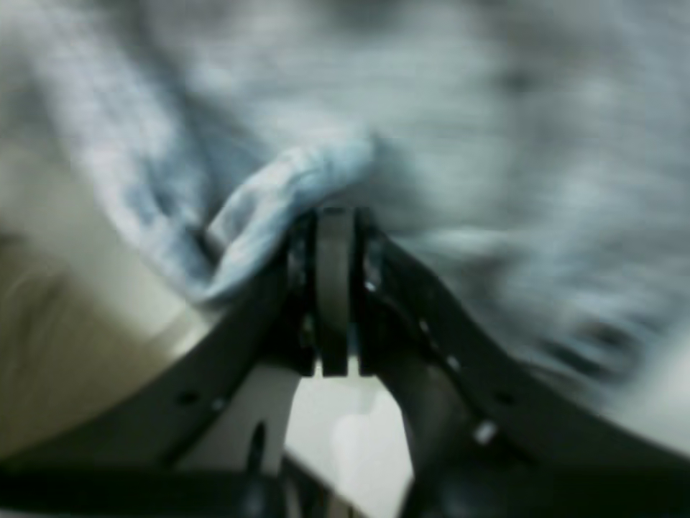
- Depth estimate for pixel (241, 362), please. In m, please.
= 0.066
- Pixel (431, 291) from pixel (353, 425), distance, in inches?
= 4.6
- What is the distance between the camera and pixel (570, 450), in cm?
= 4.7
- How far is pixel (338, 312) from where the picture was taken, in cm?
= 9.3
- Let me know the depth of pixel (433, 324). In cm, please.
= 7.4
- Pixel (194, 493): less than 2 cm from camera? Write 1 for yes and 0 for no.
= 0
